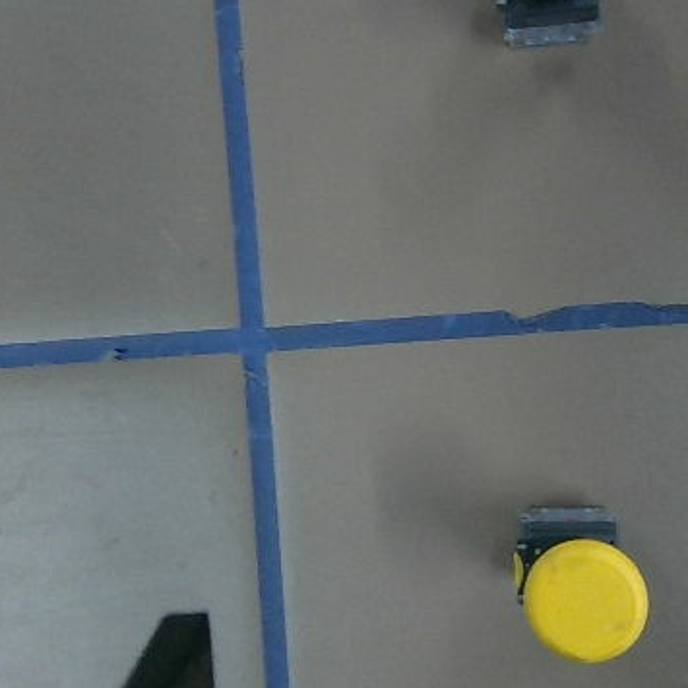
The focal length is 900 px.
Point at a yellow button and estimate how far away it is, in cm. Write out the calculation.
Position in the image: (588, 597)
Edges: (524, 600), (648, 600)
Span in the image = 648 − 524 = 124 px
Actual span ≈ 3.8 cm
Distance = focal length × actual span / span in the image = 900 × 3.8 / 124 = 27.6 cm
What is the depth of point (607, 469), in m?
0.356
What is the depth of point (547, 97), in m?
0.359
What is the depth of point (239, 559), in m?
0.370
